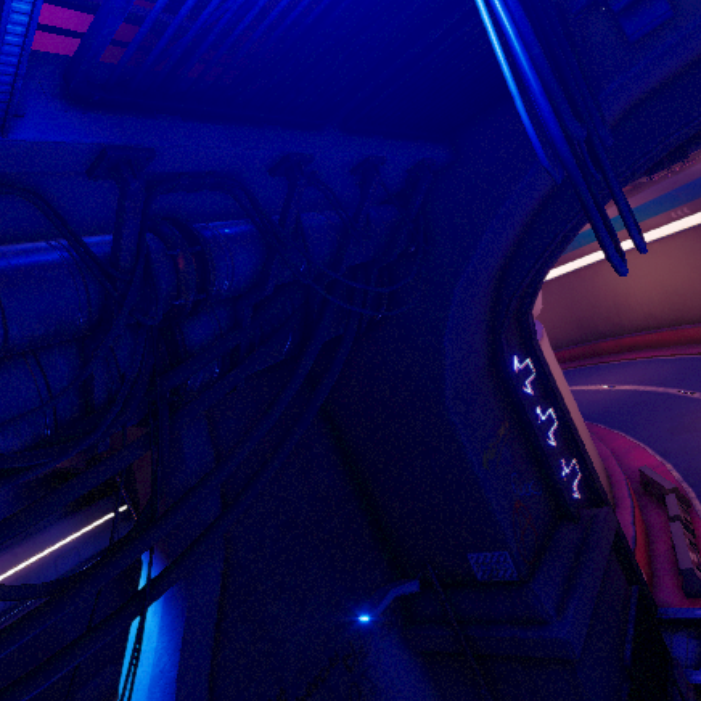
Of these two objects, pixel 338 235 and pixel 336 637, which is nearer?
pixel 338 235

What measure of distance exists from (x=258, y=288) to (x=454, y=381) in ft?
17.1

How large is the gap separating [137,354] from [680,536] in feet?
55.5

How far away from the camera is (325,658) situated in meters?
9.48

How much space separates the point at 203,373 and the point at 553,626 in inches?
304

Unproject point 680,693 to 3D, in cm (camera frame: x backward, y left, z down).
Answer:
(-1064, -681, 711)

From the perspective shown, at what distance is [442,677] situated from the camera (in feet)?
36.7

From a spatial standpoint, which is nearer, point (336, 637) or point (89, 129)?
point (89, 129)

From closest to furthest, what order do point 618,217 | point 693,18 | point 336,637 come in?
point 693,18 → point 336,637 → point 618,217

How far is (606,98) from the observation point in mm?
7374

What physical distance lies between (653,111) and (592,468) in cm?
858

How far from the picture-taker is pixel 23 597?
4028mm

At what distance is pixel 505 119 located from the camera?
7.86m

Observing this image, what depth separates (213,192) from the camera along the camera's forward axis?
17.8 feet

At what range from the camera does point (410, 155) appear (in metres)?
7.15

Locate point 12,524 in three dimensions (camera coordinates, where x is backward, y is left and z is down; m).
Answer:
(-4.17, 2.80, 1.44)

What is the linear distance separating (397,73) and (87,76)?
126 inches

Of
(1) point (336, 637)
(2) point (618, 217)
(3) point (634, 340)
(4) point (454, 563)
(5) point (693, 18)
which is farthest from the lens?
(3) point (634, 340)

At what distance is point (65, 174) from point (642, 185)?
3419 centimetres

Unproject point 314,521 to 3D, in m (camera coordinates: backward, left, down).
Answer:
(-10.35, 0.75, 3.48)

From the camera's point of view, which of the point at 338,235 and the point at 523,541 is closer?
the point at 338,235

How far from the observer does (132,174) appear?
3782 mm

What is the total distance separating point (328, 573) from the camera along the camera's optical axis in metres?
10.2
